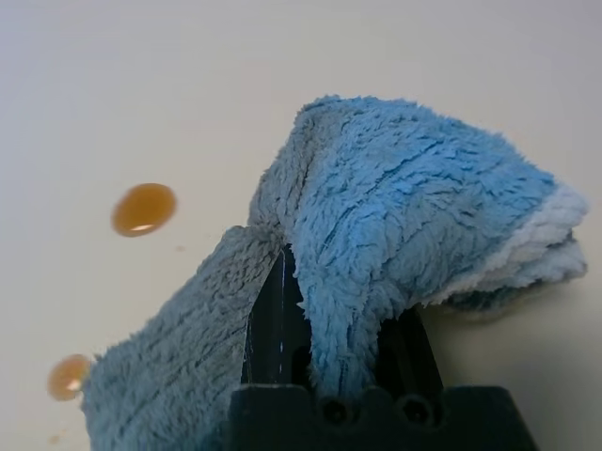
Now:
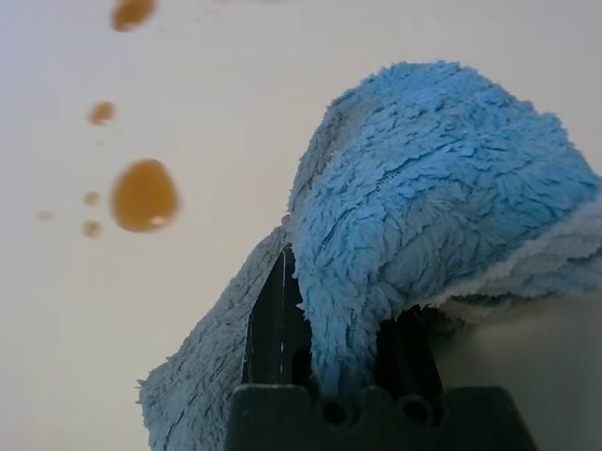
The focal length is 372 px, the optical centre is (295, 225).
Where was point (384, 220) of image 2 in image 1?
moved
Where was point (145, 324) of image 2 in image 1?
out of view
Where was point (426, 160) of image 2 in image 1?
moved
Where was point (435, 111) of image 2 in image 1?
moved
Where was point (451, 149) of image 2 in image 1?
moved
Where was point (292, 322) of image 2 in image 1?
on the gripper
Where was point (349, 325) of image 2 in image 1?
moved
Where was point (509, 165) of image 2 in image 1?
moved
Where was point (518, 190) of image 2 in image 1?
moved
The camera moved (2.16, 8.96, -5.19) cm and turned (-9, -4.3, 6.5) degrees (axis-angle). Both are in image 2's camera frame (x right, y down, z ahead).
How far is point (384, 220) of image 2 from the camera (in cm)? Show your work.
Match in image 1: it moved, so can't triangulate
Estimated depth ≈ 7.5 cm
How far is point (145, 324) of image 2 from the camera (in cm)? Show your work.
Match in image 1: out of view, so can't triangulate
Estimated depth ≈ 14.6 cm
